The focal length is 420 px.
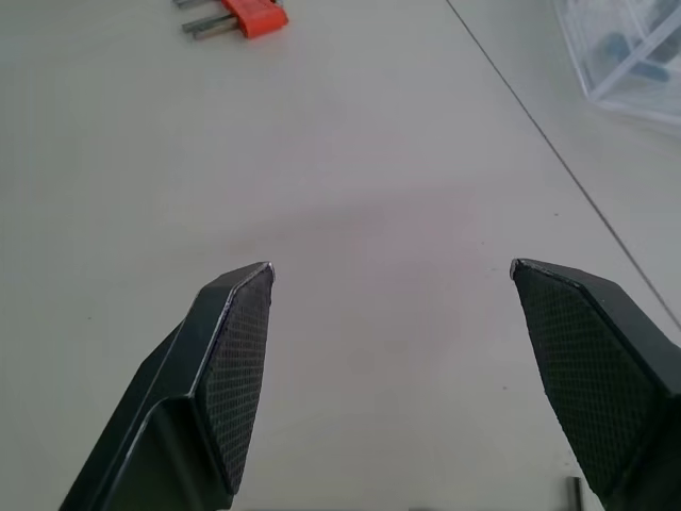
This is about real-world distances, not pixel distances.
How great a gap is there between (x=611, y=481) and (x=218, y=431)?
6.2 centimetres

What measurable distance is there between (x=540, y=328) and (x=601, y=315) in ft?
0.07

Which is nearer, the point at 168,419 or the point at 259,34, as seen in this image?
the point at 168,419

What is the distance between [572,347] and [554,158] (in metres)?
0.25

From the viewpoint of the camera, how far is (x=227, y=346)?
69 millimetres

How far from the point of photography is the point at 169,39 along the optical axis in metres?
0.29

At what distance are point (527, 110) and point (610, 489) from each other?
29.2 cm

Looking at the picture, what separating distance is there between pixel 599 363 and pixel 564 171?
0.25 meters

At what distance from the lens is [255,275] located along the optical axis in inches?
3.43

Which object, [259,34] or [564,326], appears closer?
[564,326]

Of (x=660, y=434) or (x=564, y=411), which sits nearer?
(x=660, y=434)

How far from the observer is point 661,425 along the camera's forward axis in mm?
57

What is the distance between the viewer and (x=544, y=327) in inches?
3.44

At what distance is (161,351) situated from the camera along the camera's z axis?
0.211 feet

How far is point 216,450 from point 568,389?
6.3 cm

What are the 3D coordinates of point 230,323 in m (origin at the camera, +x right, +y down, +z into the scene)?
(-0.018, 0.011, 0.071)

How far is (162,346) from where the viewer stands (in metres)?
0.07

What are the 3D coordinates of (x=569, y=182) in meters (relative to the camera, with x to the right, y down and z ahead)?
(0.154, -0.048, 0.274)

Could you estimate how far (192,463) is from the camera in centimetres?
6.2

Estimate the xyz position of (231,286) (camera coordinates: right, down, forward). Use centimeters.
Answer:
(-1.9, 0.6, 7.8)

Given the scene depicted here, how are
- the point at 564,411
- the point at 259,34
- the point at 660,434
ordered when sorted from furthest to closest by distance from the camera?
the point at 259,34
the point at 564,411
the point at 660,434

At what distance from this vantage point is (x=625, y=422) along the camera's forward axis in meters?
0.06

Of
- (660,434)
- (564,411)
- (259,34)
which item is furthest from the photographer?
(259,34)
